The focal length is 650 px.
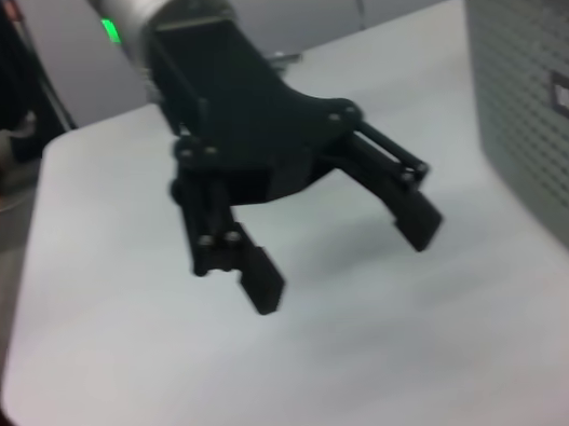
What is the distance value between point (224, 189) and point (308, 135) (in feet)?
0.16

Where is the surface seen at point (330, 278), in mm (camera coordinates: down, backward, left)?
(41, -408, -29)

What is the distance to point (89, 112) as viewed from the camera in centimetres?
86.4

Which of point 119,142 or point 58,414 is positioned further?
point 119,142

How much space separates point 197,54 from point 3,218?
204.4cm

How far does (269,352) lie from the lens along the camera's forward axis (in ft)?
1.22

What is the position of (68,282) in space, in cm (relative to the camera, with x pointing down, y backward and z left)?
(5.1, -48.2, 15.8)

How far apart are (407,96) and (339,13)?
31.5 cm

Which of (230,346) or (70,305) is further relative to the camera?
(70,305)

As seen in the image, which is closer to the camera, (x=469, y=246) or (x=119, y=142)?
(x=469, y=246)

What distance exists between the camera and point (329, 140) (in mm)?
306

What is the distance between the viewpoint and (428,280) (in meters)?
0.38

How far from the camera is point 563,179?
1.129 ft

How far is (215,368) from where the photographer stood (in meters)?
0.37

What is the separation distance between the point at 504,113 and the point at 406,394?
17.7 cm

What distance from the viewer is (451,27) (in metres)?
0.66

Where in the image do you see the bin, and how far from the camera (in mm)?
[559,113], 323 mm

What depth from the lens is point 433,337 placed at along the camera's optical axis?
0.35m
